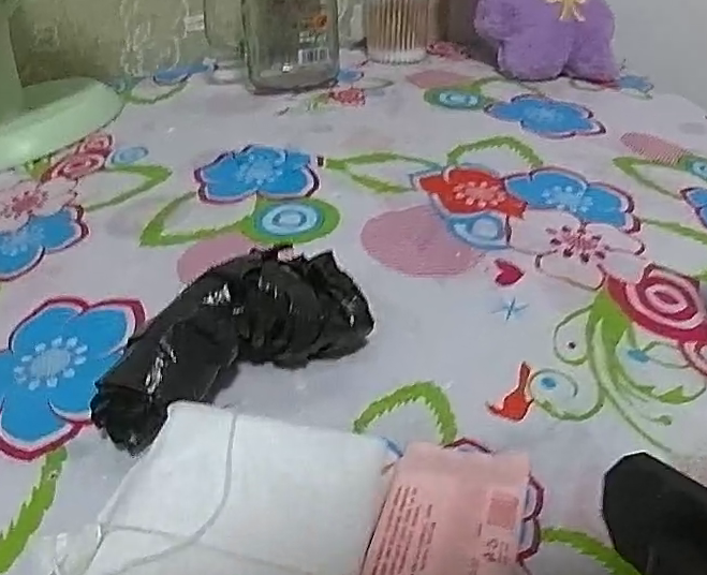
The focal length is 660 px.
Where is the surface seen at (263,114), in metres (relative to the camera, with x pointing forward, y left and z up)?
(0.470, 0.064, 0.128)

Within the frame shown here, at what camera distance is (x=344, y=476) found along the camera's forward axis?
0.550 feet

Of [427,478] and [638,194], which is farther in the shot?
[638,194]

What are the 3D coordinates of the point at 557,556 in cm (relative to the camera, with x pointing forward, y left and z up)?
(16.7, -5.8, -7.3)

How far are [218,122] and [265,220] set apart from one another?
0.533 feet

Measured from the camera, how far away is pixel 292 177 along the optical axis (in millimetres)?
372

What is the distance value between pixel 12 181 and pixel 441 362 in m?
0.330

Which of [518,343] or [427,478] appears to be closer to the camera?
[427,478]

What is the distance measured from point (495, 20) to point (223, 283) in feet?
1.429

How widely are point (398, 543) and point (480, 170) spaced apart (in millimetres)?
262

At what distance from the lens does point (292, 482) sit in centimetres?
16.5

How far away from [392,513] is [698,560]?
10.8cm

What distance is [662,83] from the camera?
74.4cm

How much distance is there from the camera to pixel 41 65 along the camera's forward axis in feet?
1.849

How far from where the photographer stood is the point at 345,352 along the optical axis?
0.242m

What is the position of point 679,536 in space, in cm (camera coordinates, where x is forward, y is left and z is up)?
(8.0, -4.6, -3.3)

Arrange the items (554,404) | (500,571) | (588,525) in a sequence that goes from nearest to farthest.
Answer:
1. (500,571)
2. (588,525)
3. (554,404)

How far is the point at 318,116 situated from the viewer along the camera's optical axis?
1.502 ft

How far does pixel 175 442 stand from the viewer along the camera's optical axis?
0.175 m

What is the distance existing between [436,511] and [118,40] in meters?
0.561

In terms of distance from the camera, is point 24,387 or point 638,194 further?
point 638,194

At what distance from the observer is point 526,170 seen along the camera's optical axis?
1.243ft

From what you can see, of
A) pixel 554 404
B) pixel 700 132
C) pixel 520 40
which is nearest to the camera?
pixel 554 404
